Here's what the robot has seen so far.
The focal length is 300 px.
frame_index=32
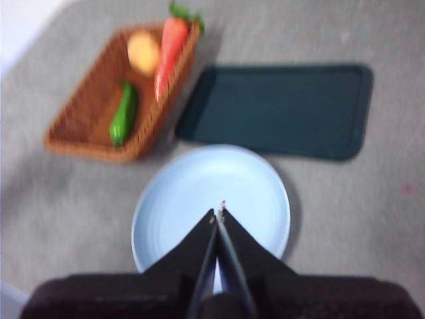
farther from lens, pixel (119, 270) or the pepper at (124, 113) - the pepper at (124, 113)
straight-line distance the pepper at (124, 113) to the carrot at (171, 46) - 132mm
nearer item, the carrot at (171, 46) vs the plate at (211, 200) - the plate
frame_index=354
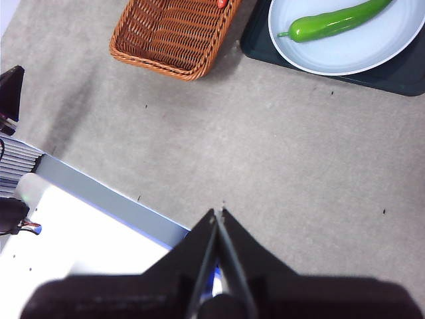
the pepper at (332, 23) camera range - 394mm
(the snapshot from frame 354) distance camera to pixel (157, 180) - 475mm
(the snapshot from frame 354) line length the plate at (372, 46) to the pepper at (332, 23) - 61mm
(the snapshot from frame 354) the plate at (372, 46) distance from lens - 395mm
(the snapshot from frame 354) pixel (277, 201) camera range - 402mm
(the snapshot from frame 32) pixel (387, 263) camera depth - 297mm
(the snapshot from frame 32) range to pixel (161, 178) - 414mm
